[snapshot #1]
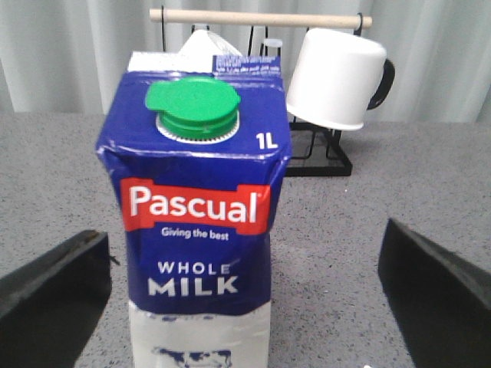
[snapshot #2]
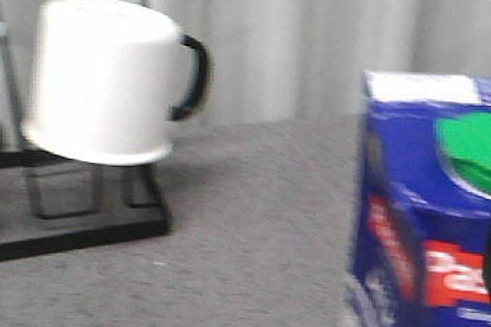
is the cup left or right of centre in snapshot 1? right
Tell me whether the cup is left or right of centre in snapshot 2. left
